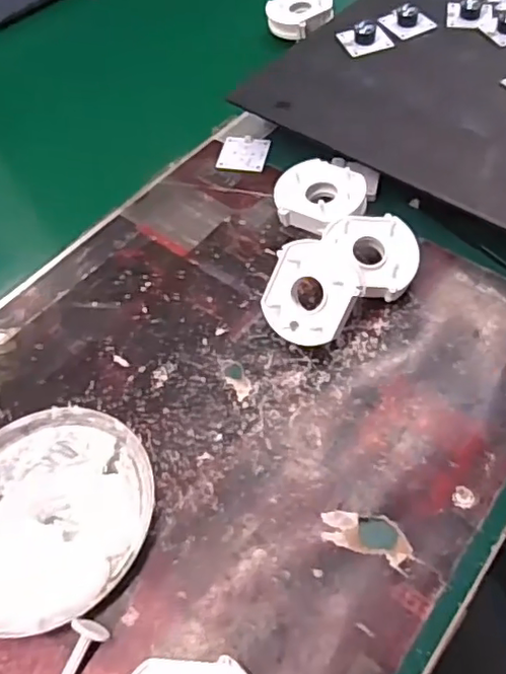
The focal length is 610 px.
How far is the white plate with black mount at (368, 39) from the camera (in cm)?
58.7
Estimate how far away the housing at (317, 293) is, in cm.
41.8
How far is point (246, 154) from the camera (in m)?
0.555
